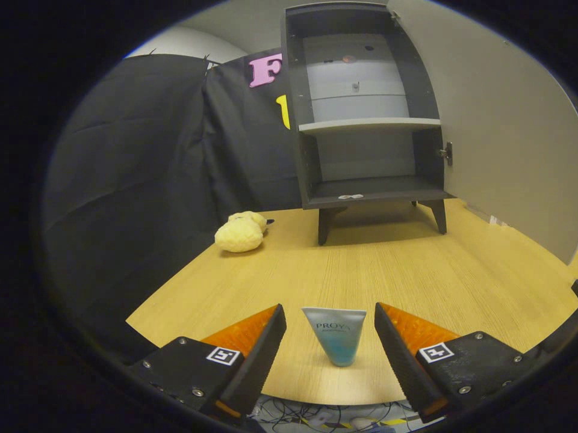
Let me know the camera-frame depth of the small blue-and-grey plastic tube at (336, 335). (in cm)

Around 13.7 cm.

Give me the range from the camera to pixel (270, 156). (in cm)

Around 95.9 cm.

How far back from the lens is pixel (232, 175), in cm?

Around 105.4 cm.

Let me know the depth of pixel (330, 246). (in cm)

Around 48.2 cm.

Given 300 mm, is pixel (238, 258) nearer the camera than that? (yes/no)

No.

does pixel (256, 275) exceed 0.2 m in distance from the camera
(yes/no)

Yes.

